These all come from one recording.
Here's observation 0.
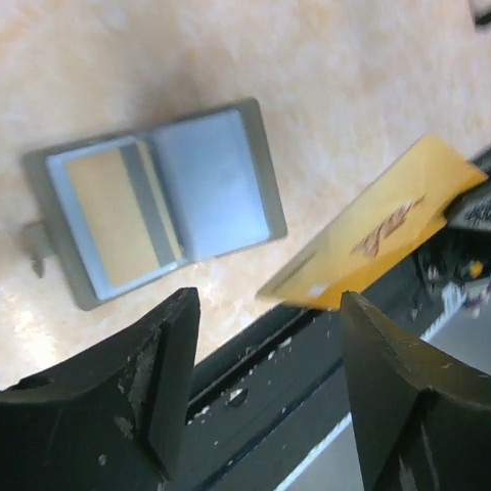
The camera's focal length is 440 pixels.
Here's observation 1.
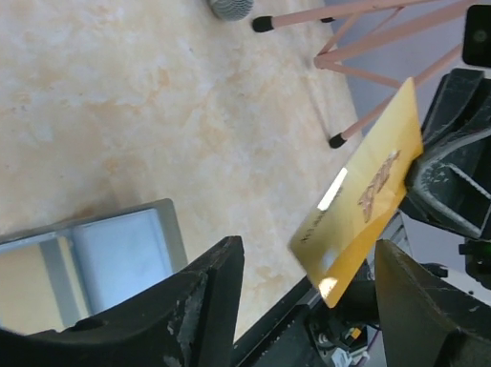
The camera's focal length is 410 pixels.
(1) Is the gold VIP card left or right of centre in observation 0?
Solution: right
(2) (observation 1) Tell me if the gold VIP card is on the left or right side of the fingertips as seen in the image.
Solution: right
